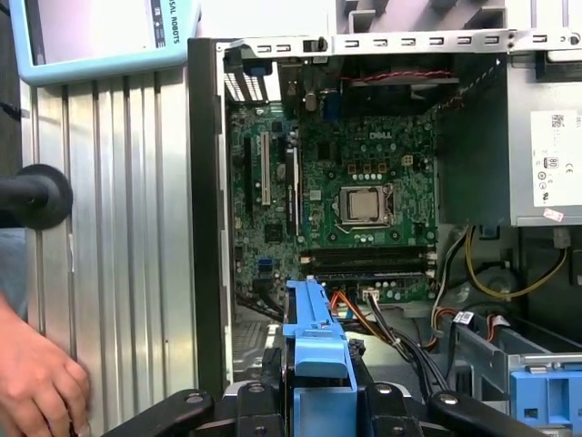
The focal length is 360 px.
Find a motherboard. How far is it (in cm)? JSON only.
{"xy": [334, 202], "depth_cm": 43.2}
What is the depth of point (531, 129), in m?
0.291
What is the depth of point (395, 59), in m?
0.284
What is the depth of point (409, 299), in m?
0.434
